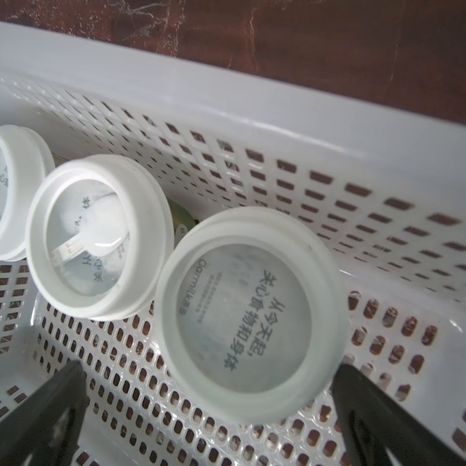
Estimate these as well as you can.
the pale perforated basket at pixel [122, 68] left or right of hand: left
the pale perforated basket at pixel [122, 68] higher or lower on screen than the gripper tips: higher
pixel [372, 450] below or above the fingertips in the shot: below
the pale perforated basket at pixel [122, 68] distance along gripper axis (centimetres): 3.4
